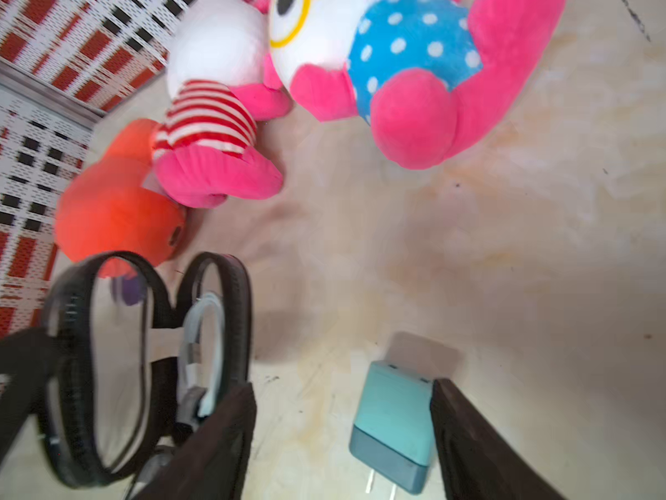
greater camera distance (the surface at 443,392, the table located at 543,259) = the table located at 543,259
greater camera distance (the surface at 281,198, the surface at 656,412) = the surface at 281,198
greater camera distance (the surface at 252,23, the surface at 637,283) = the surface at 252,23
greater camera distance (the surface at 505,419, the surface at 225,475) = the surface at 505,419
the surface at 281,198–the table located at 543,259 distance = 20cm
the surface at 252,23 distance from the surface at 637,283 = 31cm
